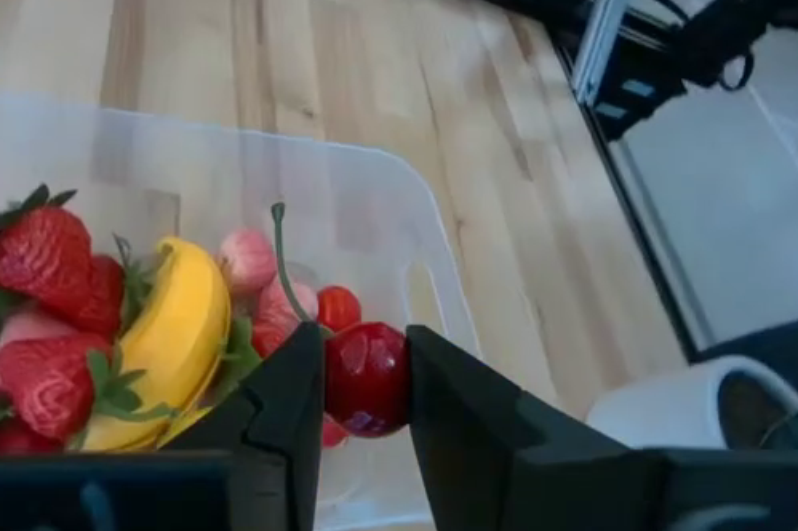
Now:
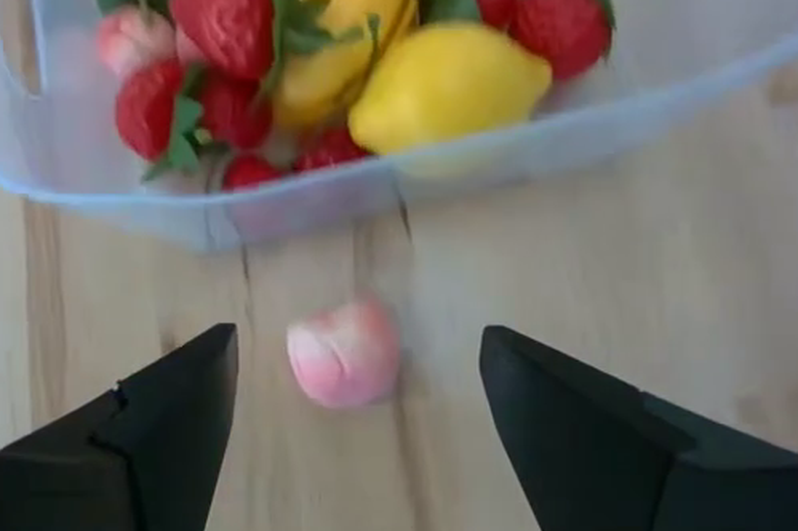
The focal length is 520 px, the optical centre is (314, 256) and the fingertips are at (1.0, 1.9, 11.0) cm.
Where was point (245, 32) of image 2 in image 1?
[62, 409]
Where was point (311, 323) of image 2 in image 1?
out of view
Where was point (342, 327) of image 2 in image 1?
out of view
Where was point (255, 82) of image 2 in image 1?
[59, 442]
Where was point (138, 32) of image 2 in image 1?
out of view
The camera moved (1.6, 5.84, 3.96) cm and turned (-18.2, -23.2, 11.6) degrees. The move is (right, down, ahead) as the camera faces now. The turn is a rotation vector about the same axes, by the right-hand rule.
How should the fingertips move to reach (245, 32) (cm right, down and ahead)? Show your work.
Match in image 1: (62, 409)
Lens distortion: small
Without the rotation = (62, 409) rotated by (18.2, 23.2, -11.6) degrees = (310, 254)
Parallax in y = 254 - 32 = 222 px
Pixels from centre = 254 - 256 = -2 px
Depth = (focal length * move down - pixels from centre * move ahead) / parallax = (520 * 5.84 - (-2) * 3.96) / 222 = (3036.8 - (-7.92)) / 222 = 3044.72 / 222 = 13.7 cm
Right of the camera = (x - centre x) * depth / focal length = (245 - 314) * 13.7 / 520 = -1.8 cm
Down from the camera = (y - centre y) * depth / focal length = (32 - 256) * 13.7 / 520 = -5.9 cm
Offset = (right, down, depth) - fingertips = (-1.8, -5.9, 13.7) - (1.0, 1.9, 11.0) = (-2.8, -7.8, 2.7) cm
If I closed now, would that point be between the fingertips? no
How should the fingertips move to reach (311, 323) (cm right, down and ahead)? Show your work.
Match in image 1: out of view, so can't triangulate
Estimated depth: about 16.2 cm
Right of the camera = (x - centre x) * depth / focal length = (311 - 314) * 16.2 / 520 = -0.1 cm
Down from the camera = (y - centre y) * depth / focal length = (323 - 256) * 16.2 / 520 = 2.1 cm
Offset = (right, down, depth) - fingertips = (-0.1, 2.1, 16.2) - (1.0, 1.9, 11.0) = (-1.1, 0.2, 5.2) cm
If I closed now, would that point be between the fingertips? no
